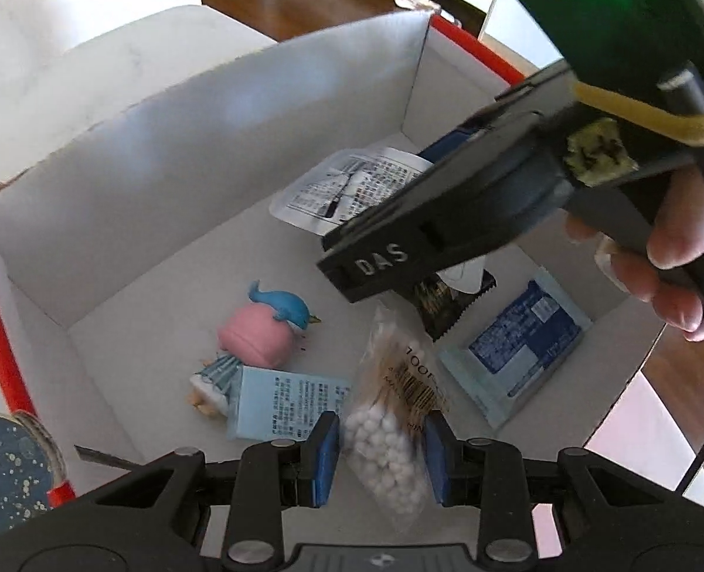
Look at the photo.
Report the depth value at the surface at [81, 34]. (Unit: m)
0.809 m
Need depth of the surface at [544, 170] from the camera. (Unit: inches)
4.9 in
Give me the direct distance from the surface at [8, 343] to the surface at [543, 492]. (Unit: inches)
7.1 in
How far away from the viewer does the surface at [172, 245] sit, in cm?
24.6 cm
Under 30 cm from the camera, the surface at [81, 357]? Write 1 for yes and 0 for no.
1
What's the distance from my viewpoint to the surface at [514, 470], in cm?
8.2 cm
